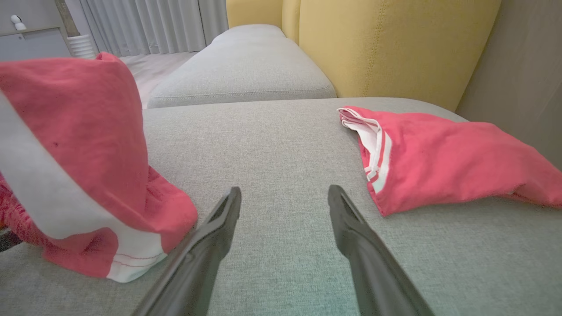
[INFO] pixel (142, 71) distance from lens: 2366mm.
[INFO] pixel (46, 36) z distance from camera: 2009mm.
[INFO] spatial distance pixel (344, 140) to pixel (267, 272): 190mm.
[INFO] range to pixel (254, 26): 2173mm.
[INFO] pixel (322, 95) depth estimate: 626mm.
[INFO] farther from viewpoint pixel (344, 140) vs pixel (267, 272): Pixel (344, 140).
